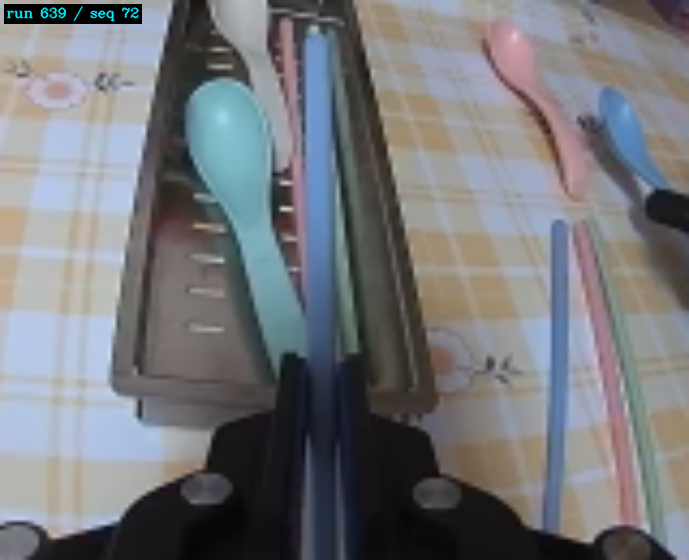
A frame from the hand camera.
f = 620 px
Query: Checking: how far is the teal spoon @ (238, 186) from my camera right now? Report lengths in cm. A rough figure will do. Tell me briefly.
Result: 25 cm.
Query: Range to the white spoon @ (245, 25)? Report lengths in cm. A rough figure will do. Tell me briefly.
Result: Roughly 32 cm.
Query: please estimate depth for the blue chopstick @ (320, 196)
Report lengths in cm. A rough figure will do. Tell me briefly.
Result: Somewhere near 15 cm.
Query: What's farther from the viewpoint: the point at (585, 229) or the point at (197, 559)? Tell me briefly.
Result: I'd go with the point at (585, 229).
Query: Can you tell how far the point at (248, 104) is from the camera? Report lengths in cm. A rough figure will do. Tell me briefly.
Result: Approximately 27 cm.
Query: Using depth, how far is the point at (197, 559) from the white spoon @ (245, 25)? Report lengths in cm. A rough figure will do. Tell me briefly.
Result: About 31 cm.
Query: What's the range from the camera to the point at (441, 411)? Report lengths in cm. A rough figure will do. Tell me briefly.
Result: That's 23 cm.
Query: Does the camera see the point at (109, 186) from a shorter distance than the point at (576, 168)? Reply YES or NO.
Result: YES
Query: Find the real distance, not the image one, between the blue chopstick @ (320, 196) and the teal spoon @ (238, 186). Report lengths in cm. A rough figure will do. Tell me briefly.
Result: Roughly 11 cm in a straight line.
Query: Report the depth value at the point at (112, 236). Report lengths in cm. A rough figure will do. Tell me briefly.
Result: 23 cm, roughly.
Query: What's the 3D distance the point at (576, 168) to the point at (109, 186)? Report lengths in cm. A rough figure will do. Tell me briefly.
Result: About 25 cm, straight-line.
